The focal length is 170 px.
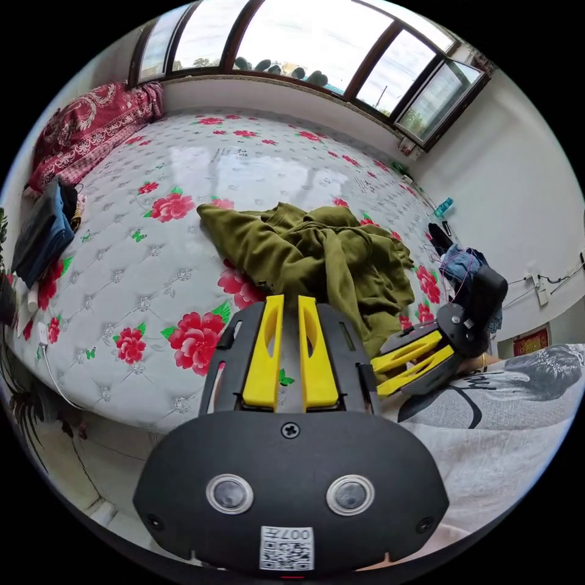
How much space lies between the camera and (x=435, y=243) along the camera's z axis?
0.858 meters

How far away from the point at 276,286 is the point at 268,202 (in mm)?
329

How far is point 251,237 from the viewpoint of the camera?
340 mm

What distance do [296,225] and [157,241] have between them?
0.369m

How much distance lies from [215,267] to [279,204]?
0.933 feet

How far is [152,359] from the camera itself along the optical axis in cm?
24.4

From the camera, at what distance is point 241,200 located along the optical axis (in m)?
0.461

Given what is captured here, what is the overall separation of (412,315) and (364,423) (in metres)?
0.610

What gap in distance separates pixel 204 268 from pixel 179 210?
0.729ft

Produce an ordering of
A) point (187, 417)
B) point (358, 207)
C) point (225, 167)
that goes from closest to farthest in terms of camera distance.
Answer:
point (187, 417) < point (225, 167) < point (358, 207)

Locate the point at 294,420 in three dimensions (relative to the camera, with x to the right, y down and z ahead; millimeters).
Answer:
(0, 42, 50)

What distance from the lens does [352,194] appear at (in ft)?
2.302

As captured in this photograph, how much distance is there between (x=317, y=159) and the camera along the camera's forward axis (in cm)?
76.3

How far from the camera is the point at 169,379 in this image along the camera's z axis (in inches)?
9.52

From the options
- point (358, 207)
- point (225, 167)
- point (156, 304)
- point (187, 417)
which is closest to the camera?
point (187, 417)

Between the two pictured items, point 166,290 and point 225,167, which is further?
point 225,167

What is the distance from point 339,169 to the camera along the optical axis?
792 millimetres

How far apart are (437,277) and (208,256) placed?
0.994m

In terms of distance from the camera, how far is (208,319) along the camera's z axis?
31.2 cm

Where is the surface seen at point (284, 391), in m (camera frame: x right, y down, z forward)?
(-0.019, 0.183, 0.305)

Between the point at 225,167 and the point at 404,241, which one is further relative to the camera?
the point at 404,241

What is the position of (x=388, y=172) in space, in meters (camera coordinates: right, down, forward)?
(0.873, -1.162, 1.189)

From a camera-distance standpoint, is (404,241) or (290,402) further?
(404,241)
